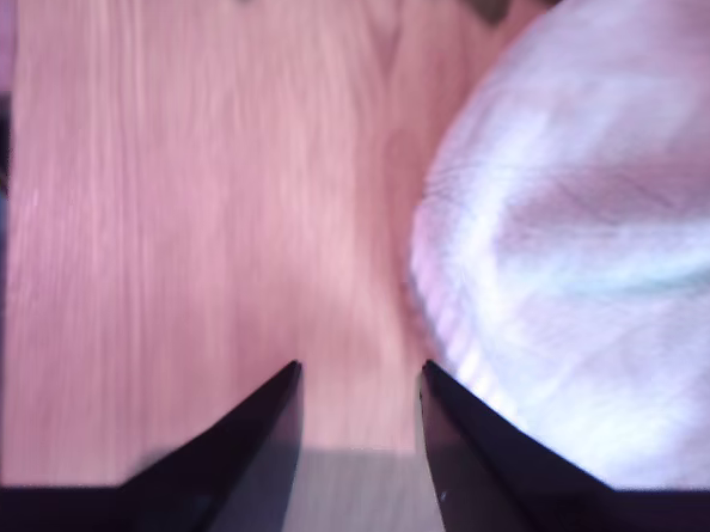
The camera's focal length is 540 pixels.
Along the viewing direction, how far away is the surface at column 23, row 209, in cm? 12.5cm
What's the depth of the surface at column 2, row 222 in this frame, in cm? 12.4cm
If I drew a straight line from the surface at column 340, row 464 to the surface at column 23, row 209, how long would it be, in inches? 3.8in
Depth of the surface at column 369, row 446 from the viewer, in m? 0.135m
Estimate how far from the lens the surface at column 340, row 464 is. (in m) 0.132m
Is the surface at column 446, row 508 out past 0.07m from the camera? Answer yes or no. Yes
